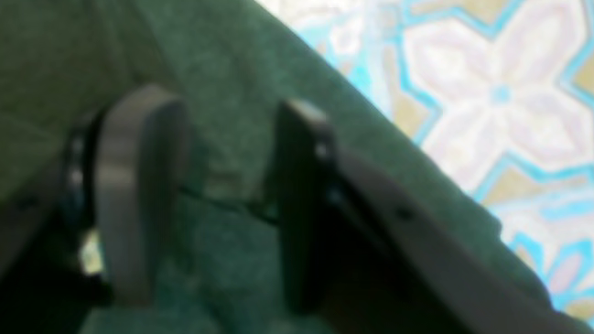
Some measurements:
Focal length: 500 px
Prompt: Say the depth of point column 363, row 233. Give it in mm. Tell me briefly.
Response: The depth of point column 363, row 233 is 84 mm.

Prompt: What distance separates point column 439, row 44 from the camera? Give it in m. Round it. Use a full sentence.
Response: The z-distance from the camera to point column 439, row 44 is 0.20 m.

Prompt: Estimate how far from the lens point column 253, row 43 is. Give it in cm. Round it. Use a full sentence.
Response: Looking through the camera, point column 253, row 43 is about 19 cm away.

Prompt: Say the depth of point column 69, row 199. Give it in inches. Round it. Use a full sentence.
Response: Point column 69, row 199 has a depth from the camera of 3 in.

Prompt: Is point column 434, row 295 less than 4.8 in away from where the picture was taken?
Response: yes

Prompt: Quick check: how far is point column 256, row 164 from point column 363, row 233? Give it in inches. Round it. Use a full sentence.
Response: A straight line from point column 256, row 164 to point column 363, row 233 would be 4 in long.

